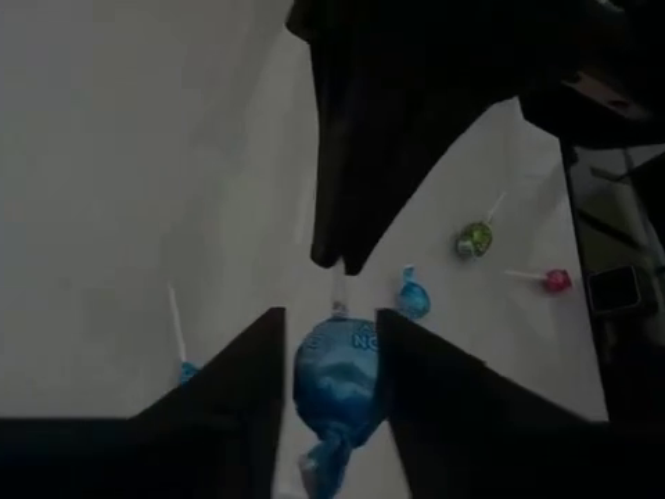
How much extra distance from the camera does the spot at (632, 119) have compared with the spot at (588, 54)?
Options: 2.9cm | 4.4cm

2.9cm

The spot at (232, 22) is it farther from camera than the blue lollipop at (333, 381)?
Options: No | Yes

Yes

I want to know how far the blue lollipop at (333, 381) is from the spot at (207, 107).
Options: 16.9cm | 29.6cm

29.6cm

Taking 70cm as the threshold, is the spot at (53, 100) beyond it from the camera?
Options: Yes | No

No

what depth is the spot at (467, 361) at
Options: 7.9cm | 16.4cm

7.9cm

